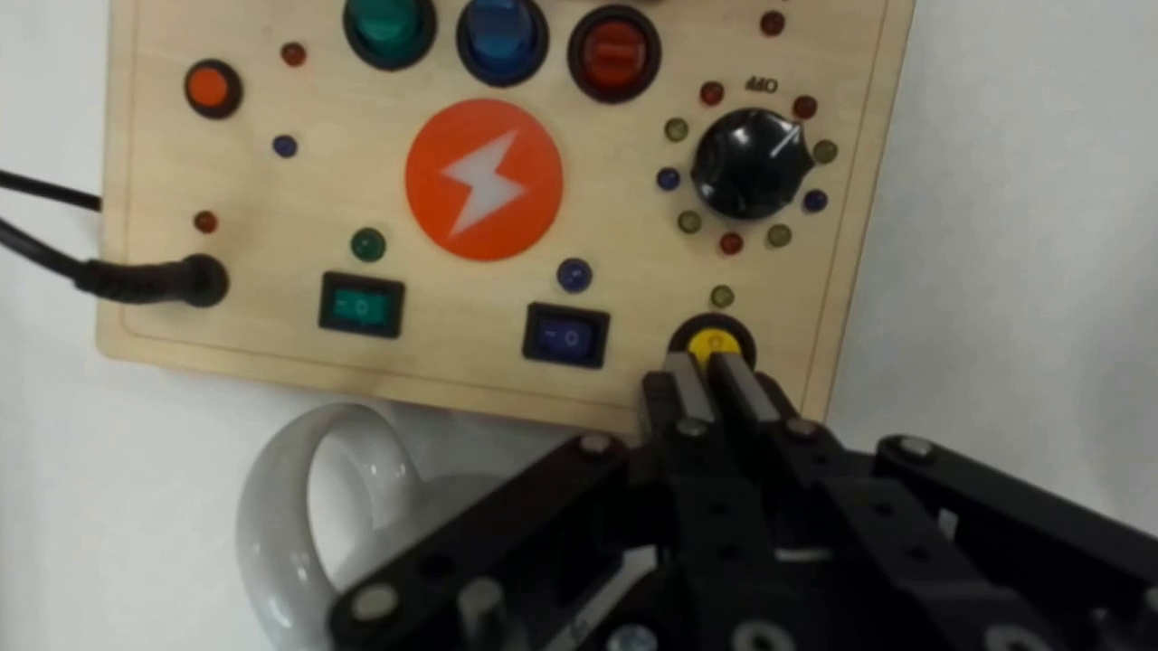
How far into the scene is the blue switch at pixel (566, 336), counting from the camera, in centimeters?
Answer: 17.1 centimeters.
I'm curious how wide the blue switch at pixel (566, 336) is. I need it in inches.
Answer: 0.8 inches.
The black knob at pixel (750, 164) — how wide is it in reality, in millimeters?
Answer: 26 millimeters.
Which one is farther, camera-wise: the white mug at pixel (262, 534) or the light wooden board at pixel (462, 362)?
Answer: The light wooden board.
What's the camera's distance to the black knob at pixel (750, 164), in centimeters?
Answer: 15.4 centimeters.
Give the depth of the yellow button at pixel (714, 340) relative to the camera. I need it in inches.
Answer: 6.7 inches.
